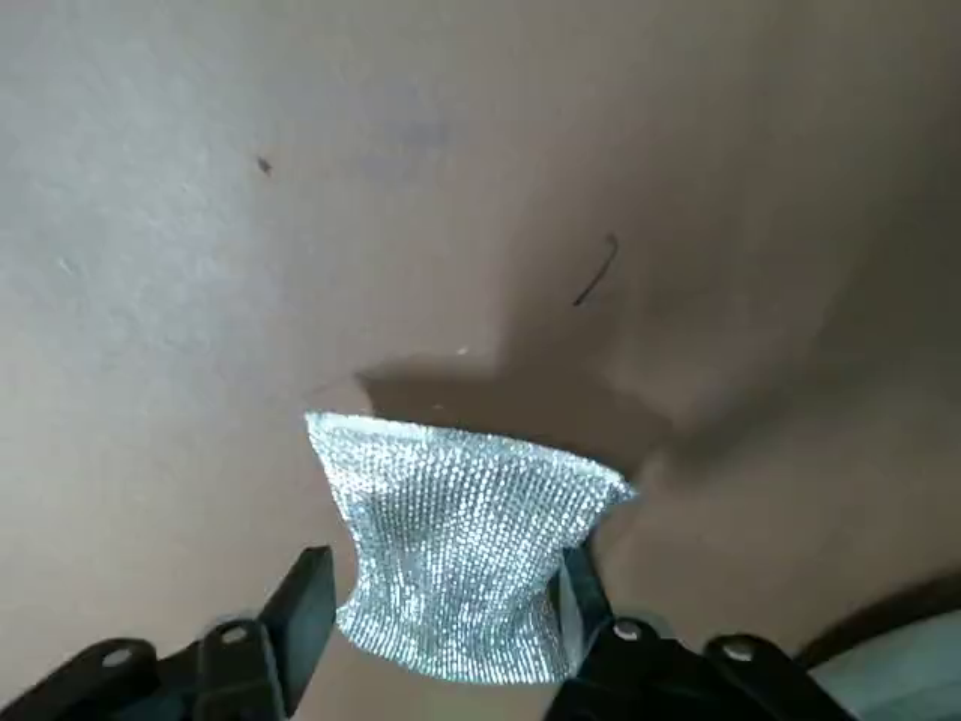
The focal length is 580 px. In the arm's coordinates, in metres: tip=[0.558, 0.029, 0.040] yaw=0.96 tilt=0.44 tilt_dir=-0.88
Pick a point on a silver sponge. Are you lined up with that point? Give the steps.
Silver sponge: at (461, 518)
Where the gripper would land: (459, 525)
Error right in the picture ≈ 0.001 m
Error up in the picture ≈ 0.002 m
Picture right, in the arm's axes = (cos(yaw), sin(yaw)) = (cos(0.96), sin(0.96)) = (0.574, 0.819)
Picture up, in the arm's axes = (-sin(yaw), cos(yaw)) = (-0.819, 0.574)
Move = error right × picture right + error up × picture up = 0.001 × (0.574, 0.819) + 0.002 × (-0.819, 0.574) = (-0.001, 0.002) m
Target = tip + move = (0.558, 0.029) + (-0.001, 0.002) = (0.557, 0.031) m
Length of the move = √((-0.001)² + 0.002²) = 0.002 m
Lined up (within 0.02 m)? 0.002 < 0.02, so yes
